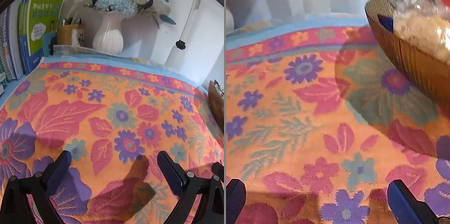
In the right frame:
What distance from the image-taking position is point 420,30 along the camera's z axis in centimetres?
11.0

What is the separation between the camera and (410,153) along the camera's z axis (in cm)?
14.6

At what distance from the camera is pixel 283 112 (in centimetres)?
18.4

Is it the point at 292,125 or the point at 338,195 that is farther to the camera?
the point at 292,125

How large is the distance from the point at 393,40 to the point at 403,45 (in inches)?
0.45

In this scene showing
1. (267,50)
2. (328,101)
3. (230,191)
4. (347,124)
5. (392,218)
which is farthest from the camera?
(267,50)

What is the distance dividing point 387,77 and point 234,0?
38.9 centimetres

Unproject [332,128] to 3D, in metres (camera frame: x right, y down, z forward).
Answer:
(-0.005, 0.014, 0.169)

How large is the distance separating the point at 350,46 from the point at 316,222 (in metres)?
0.217

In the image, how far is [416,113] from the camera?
0.572 feet

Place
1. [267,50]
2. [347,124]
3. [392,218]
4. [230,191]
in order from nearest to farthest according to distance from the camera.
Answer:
[230,191]
[392,218]
[347,124]
[267,50]

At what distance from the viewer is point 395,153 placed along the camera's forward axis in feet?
0.485

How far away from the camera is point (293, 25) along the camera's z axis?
287 mm

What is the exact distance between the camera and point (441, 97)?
0.127m

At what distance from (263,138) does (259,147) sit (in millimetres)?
10

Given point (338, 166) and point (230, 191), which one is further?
point (338, 166)

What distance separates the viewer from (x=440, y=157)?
0.140 meters

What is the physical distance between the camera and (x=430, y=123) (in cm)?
16.4

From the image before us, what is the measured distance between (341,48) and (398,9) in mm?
138

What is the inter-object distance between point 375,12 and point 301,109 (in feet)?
0.463

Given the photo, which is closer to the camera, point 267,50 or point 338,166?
point 338,166

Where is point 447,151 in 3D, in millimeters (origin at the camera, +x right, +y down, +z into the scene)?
(92, 30, 142)

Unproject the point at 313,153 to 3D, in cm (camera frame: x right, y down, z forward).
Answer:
(-2.0, 3.3, 15.1)
